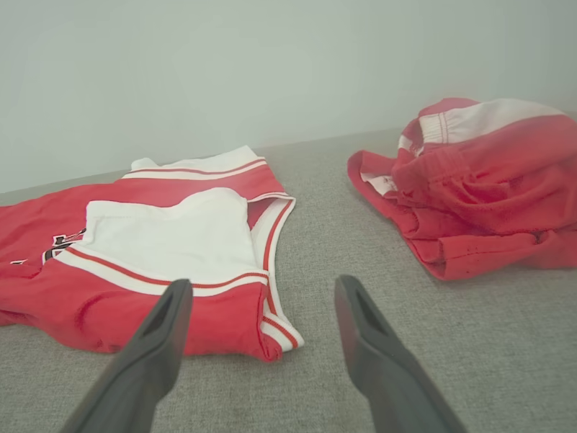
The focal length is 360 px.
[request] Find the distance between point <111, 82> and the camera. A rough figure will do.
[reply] Around 23 inches
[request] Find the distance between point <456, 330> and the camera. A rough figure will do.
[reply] Around 7 inches
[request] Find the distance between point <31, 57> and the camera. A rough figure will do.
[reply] Around 22 inches
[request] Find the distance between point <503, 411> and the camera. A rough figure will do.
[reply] Around 6 inches
